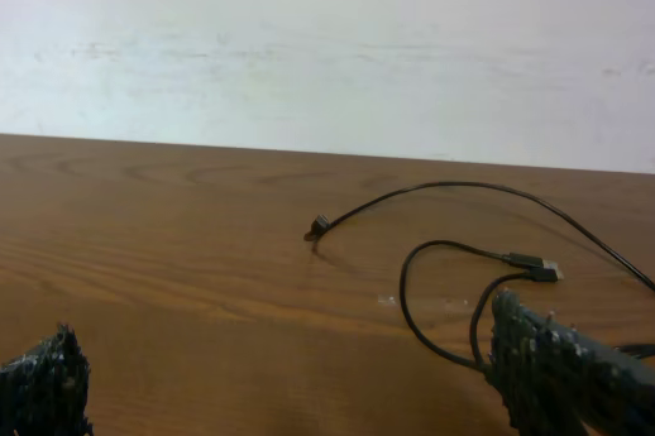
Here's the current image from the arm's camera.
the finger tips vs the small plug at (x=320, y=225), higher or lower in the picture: Lower.
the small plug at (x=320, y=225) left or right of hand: Right.
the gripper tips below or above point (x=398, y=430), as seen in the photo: Above.
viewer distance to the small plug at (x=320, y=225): 0.436 m.
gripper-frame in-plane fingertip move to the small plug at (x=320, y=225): Right 0.048 m, down 0.128 m.
